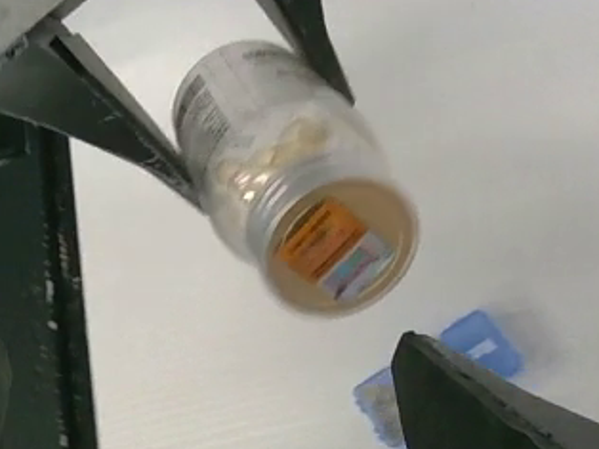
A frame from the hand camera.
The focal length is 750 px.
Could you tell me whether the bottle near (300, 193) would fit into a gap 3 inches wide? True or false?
true
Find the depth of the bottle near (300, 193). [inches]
6.6 inches
